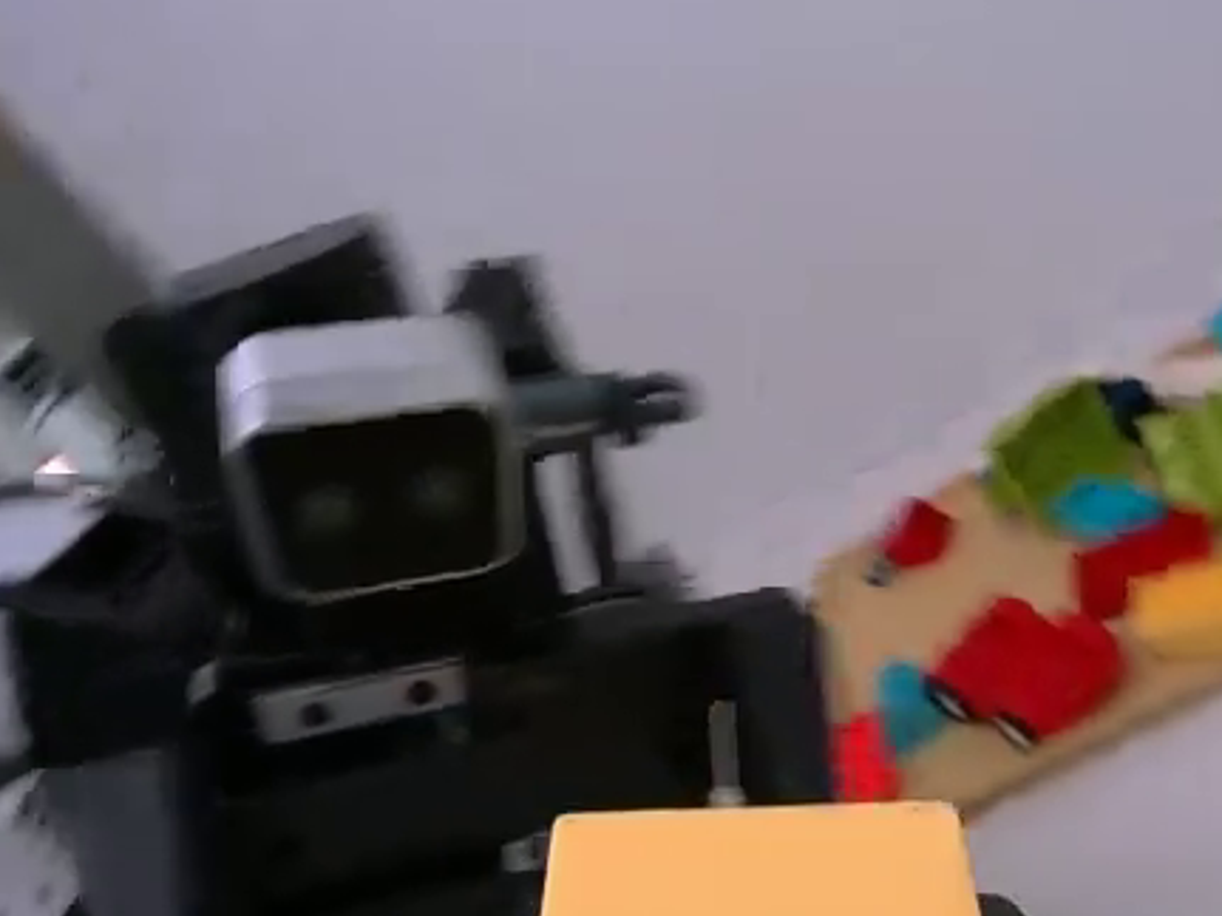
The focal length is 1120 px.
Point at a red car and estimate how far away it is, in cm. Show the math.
Pixel: (1027, 670)
Edge pixels: (982, 718), (1085, 616)
Apparent size = √((1085 - 982)² + (718 - 616)²) = 145 px
Physical size ≈ 6.4 cm
Distance from the camera = focal length × physical size / apparent size = 1120 × 6.4 / 145 = 49.4 cm
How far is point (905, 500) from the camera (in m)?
0.755
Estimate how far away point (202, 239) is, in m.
0.761
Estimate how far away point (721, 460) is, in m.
0.841
